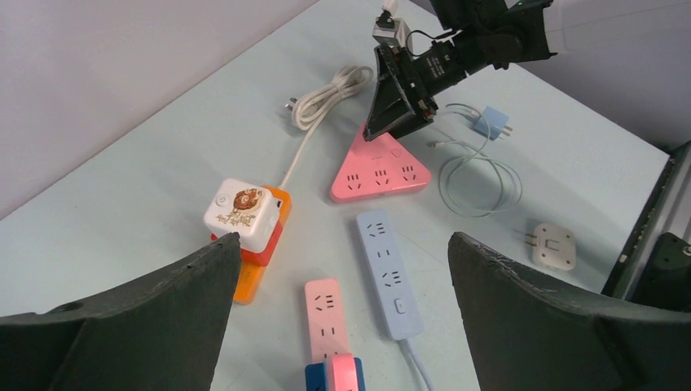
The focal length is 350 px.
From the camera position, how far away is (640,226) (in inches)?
21.58

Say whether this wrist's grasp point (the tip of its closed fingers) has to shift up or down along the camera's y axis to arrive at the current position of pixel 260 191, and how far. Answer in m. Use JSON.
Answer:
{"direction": "up", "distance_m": 0.024}

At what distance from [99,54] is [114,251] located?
0.262 metres

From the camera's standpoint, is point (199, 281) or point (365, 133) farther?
point (365, 133)

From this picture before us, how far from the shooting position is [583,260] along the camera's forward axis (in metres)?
0.515

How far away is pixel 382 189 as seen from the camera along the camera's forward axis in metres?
0.507

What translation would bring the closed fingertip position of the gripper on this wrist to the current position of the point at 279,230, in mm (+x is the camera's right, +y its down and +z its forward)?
(-87, 25, 303)

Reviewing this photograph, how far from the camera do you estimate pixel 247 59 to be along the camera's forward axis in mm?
638

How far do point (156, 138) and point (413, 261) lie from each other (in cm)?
44.1

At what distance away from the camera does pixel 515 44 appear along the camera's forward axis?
383mm

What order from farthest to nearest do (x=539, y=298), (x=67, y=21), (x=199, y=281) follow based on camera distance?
(x=67, y=21)
(x=199, y=281)
(x=539, y=298)

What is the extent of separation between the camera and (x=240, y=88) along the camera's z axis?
1.997ft

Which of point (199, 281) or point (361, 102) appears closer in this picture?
point (199, 281)

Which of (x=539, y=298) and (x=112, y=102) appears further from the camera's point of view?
(x=112, y=102)

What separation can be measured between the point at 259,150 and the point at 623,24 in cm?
46.7

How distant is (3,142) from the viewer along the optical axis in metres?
0.428

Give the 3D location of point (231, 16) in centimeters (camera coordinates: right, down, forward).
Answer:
(-19.5, -30.0, 58.2)

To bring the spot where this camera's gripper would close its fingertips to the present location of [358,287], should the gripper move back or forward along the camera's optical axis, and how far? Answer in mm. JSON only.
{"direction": "forward", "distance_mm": 328}

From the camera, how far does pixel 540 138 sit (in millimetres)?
605

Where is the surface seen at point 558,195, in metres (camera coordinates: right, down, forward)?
(0.338, 0.000, 0.560)

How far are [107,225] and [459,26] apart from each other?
539 mm

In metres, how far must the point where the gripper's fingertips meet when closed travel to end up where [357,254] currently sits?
0.354

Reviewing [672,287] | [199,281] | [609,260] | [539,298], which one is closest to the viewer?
[539,298]

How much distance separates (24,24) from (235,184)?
28.9 centimetres

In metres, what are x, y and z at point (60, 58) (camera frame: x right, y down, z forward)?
(-0.349, -0.167, 0.421)

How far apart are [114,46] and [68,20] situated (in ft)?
0.194

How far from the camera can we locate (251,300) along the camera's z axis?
453 mm
